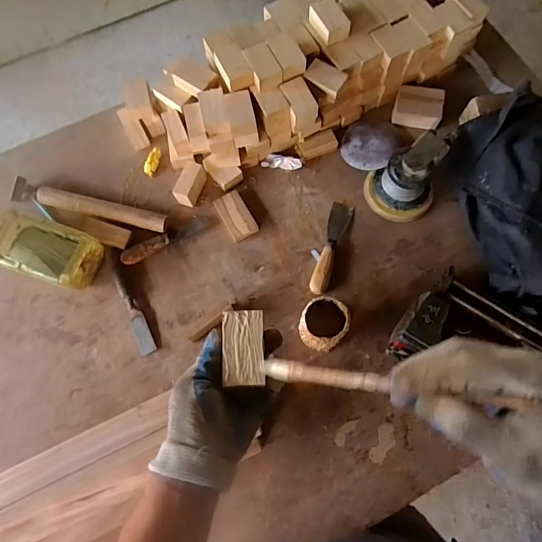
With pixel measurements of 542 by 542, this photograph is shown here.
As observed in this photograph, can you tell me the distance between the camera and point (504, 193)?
0.624 metres

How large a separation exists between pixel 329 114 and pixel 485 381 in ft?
1.776

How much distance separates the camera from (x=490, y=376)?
26.6 cm

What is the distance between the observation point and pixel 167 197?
0.695 meters

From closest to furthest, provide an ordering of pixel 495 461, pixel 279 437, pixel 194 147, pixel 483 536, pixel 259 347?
1. pixel 495 461
2. pixel 259 347
3. pixel 279 437
4. pixel 194 147
5. pixel 483 536

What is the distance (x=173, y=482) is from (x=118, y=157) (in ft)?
1.855

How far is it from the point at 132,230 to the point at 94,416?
0.296 metres

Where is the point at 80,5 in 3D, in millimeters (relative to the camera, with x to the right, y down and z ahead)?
(-756, -1056, 1577)

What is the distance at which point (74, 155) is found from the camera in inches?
28.39

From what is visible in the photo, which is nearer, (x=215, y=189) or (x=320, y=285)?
(x=320, y=285)

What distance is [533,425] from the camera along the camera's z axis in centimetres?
25.1

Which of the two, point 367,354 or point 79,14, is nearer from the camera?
point 367,354

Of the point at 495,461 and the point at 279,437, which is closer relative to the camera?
the point at 495,461

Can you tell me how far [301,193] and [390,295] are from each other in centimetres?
23.0

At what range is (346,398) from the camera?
1.963 feet

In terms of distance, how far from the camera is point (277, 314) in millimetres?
642

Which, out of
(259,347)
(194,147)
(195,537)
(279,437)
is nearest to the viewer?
(195,537)

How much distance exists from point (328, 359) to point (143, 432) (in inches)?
11.24

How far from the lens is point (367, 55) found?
644 mm

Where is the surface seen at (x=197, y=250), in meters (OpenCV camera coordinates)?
(-0.124, -0.035, 0.672)

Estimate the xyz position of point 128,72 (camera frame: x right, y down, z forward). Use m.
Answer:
(-0.567, -0.792, 1.580)

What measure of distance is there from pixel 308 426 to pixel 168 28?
5.839 ft

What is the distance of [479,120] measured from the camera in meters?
0.650
